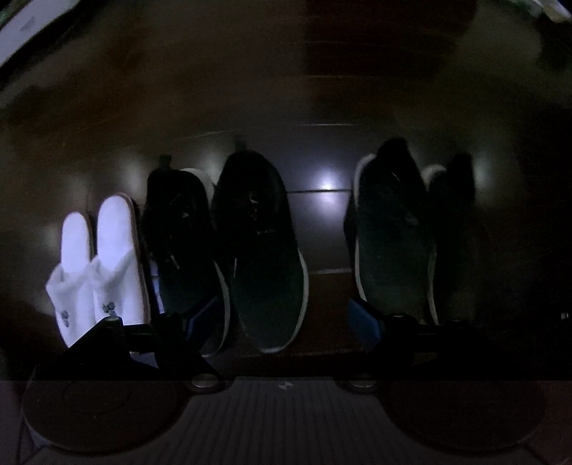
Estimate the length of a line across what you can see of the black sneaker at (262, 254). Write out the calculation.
Real size ≈ 27.3 cm
Edges: (239, 151), (283, 348)
Size in the image = √((283 − 239)² + (348 − 151)²) = 202 px
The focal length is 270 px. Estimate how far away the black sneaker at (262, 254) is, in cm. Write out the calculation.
Depth = focal length × real size / size in the image = 270 × 27.3 / 202 = 36.5 cm
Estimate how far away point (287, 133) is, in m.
0.429
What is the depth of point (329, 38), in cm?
46.4
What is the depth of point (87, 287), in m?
0.361
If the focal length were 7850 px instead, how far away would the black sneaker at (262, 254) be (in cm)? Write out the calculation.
Depth = focal length × real size / size in the image = 7850 × 27.3 / 202 = 1060.9 cm
